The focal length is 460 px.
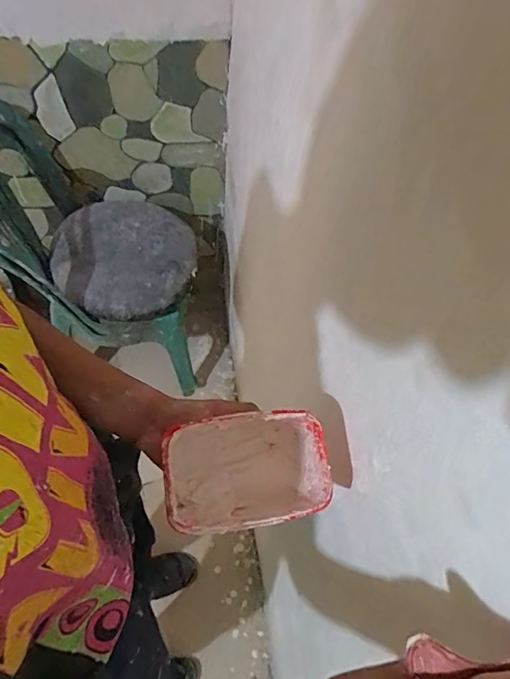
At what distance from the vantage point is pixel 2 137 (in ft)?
3.439

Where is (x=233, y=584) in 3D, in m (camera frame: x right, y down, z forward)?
(-0.065, 0.730, 1.379)

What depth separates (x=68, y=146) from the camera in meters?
1.196

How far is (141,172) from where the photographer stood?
129.7 cm

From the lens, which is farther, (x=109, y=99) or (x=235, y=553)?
(x=235, y=553)

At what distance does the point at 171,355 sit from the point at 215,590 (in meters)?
0.710

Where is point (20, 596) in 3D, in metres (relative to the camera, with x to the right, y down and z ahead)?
(-0.142, 0.156, 0.281)

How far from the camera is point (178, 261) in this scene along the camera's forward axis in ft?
3.970

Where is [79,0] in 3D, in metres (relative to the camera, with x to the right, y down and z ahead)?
(-0.352, -0.679, 0.927)

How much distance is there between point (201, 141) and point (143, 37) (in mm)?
290

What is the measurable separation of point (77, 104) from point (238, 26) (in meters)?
0.416

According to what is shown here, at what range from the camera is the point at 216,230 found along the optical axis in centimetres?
152.6

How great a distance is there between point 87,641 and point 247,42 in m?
1.105

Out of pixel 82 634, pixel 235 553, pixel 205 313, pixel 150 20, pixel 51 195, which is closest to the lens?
pixel 82 634

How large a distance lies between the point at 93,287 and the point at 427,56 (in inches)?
38.74

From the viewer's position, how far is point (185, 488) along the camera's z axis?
483 millimetres

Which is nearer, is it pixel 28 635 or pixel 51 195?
pixel 28 635

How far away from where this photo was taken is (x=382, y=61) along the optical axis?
0.353 metres

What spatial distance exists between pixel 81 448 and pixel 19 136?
97.1 cm

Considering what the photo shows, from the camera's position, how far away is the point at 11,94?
1.061 m

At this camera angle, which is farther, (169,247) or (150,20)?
(169,247)

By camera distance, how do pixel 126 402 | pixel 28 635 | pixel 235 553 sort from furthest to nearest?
pixel 235 553 → pixel 126 402 → pixel 28 635

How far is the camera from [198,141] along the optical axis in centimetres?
124.6
